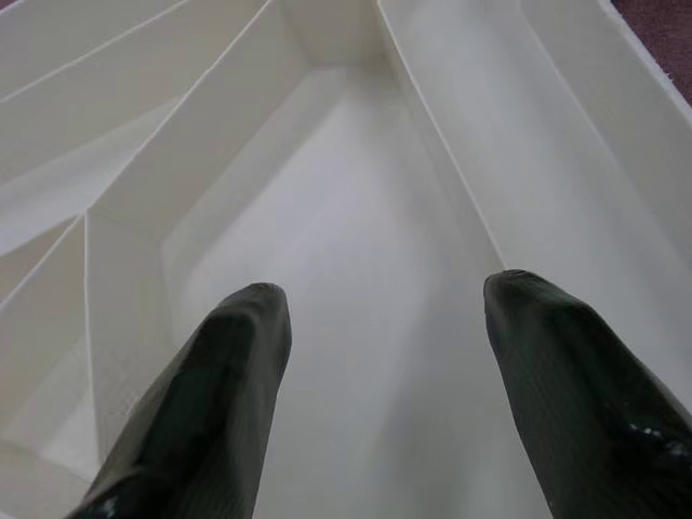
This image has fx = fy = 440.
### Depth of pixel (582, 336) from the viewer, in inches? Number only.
2.6

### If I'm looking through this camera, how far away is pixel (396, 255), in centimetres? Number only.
14.6

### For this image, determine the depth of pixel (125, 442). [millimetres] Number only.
62

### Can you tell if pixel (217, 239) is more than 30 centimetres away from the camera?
no

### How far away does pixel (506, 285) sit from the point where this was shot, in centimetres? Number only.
8.9

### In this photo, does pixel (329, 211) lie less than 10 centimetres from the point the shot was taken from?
no

